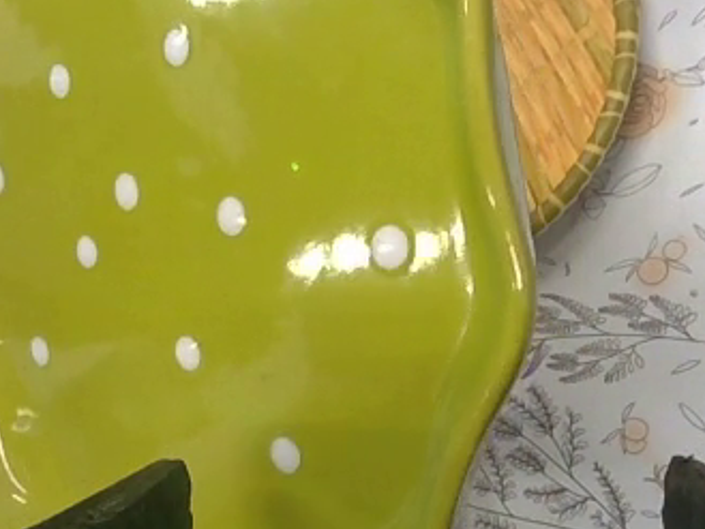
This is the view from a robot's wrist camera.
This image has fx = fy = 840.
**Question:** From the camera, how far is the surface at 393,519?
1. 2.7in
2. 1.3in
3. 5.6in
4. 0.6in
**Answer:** 3

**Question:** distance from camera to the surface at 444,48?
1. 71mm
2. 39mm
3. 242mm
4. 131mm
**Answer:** 4

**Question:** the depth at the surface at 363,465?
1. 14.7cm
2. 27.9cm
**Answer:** 1

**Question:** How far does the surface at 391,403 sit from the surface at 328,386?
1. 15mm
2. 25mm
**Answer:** 1

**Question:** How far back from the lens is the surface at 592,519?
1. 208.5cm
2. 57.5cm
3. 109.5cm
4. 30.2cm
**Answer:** 4

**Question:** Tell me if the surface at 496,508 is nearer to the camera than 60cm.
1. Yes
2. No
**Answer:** 1

